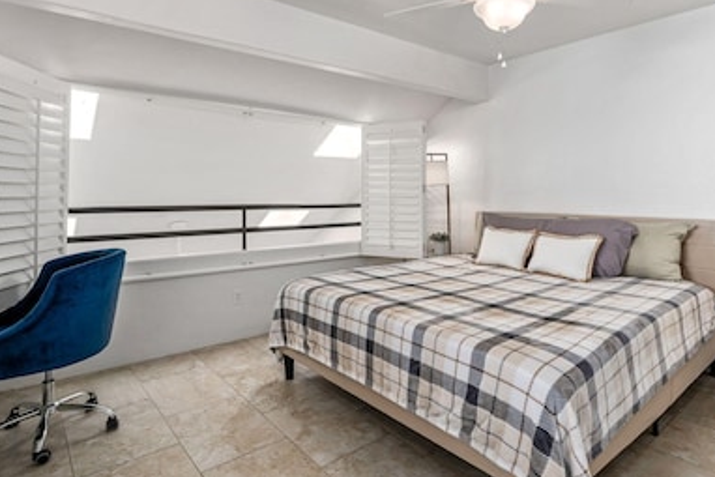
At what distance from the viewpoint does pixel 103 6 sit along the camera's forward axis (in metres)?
2.46

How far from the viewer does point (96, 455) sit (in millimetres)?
2476

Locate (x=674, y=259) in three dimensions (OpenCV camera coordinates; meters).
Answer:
(2.15, 0.14, 2.86)

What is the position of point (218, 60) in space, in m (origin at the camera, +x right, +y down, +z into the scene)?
(-1.03, -1.37, 3.54)

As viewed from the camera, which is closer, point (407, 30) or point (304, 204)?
point (407, 30)

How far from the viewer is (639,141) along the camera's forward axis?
3.19 meters

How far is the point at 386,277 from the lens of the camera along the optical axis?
10.3ft

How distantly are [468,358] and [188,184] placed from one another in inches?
138

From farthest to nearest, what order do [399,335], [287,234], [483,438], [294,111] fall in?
[287,234] > [294,111] > [399,335] > [483,438]

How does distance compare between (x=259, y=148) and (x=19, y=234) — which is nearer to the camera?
(x=19, y=234)

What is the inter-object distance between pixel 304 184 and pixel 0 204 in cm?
286

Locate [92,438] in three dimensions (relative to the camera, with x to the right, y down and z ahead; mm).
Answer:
(-1316, 1001, 2638)

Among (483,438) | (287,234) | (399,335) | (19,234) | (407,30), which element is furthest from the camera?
(287,234)

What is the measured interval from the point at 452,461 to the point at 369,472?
39cm

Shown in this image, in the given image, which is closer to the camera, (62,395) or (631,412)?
(631,412)

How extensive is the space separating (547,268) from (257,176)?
3003mm

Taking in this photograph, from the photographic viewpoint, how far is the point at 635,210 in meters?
3.27

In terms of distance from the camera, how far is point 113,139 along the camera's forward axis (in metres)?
4.04

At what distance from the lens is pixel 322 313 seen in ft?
8.92

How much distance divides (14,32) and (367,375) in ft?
9.40

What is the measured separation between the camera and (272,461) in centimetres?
233

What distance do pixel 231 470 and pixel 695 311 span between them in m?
2.63

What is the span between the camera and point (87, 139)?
397 centimetres
